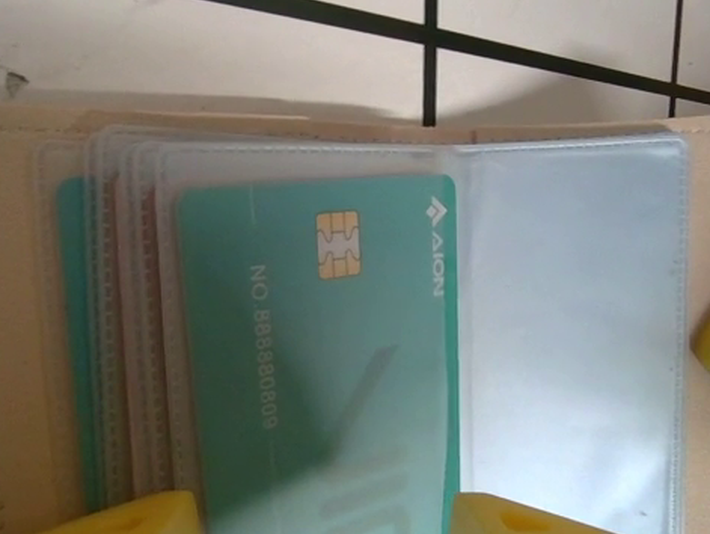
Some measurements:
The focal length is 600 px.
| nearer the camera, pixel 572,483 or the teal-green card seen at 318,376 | teal-green card seen at 318,376 |
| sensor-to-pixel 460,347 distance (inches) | 4.9 |
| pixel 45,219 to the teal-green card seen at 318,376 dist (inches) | 2.0 |
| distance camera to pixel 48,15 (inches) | 3.3 |
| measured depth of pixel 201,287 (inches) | 3.5 |
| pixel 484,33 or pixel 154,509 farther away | pixel 484,33 |
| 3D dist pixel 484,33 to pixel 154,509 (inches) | 4.6 |
